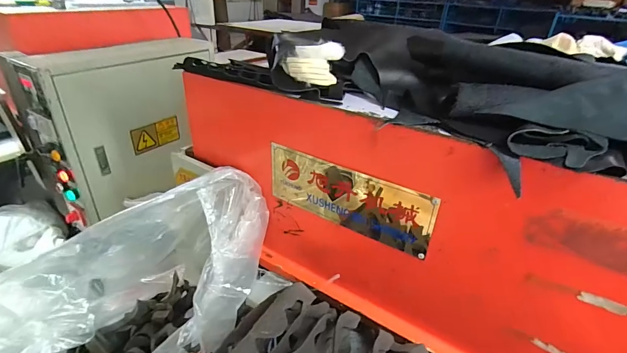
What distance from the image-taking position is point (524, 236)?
39.0 cm

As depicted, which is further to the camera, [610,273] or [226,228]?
[226,228]

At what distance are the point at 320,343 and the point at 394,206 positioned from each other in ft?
0.813

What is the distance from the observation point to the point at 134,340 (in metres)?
0.686

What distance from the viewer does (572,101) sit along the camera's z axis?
37.8 cm

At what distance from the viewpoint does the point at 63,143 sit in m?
0.855

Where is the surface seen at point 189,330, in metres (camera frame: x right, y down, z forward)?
(-0.210, 0.262, 0.577)

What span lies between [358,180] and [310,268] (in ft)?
0.743

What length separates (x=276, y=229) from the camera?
64.4 centimetres

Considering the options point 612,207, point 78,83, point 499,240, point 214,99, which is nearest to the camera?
point 612,207

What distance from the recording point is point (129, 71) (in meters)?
0.907

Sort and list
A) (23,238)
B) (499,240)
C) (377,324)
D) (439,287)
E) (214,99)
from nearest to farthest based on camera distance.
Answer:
(499,240) < (439,287) < (377,324) < (214,99) < (23,238)

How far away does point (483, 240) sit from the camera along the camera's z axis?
1.379 feet

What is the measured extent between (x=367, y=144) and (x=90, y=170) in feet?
2.692

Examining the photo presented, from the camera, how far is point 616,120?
349mm

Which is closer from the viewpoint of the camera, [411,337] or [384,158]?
[384,158]

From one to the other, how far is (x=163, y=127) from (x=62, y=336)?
26.44 inches

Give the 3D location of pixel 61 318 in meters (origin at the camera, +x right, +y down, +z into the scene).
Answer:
(-0.392, 0.220, 0.526)

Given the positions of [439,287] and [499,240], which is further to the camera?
[439,287]

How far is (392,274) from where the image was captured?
526 millimetres

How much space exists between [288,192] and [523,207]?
0.350 meters

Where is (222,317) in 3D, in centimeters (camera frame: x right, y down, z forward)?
(-15.0, 23.1, 55.5)

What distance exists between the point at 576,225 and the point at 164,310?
71.5 cm
